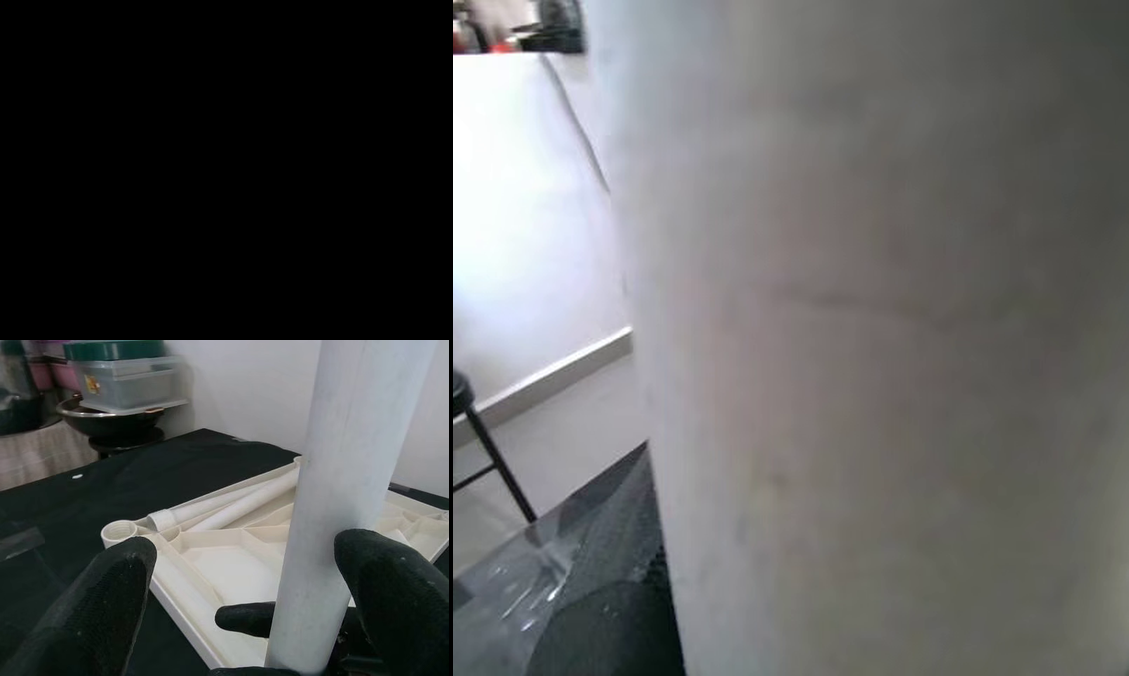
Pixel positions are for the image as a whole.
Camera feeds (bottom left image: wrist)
So which is further, the surface at (87, 456) or the leg at (344, 500)?
A) the surface at (87, 456)
B) the leg at (344, 500)
A
What's the spatial distance between the surface at (79, 366) and the leg at (344, 500)?
A) 2384mm
B) 990mm
C) 3701mm
D) 1536mm
B
The surface at (337, 546) — depth?
A) 92mm
B) 44mm
A
